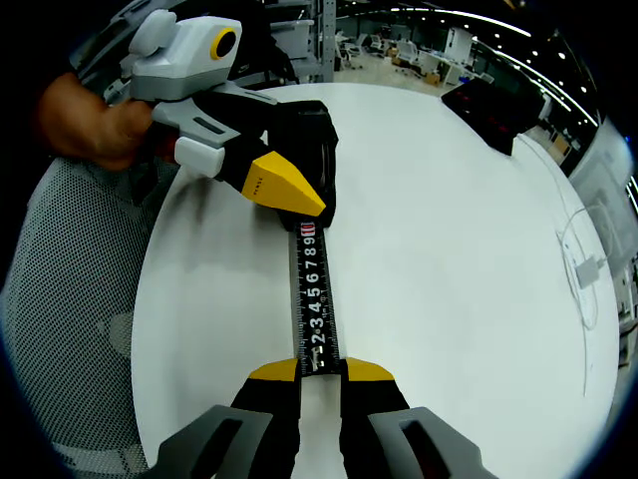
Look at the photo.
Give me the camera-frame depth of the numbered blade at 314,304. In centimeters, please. About 12.3 cm.
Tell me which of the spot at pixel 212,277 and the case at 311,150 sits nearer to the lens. The case at 311,150 is closer.
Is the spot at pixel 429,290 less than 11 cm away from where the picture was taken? No
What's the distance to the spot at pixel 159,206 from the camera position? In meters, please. About 0.203 m.
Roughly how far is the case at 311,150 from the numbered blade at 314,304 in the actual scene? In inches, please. That's roughly 4.0 in.
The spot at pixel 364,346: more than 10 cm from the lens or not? Yes
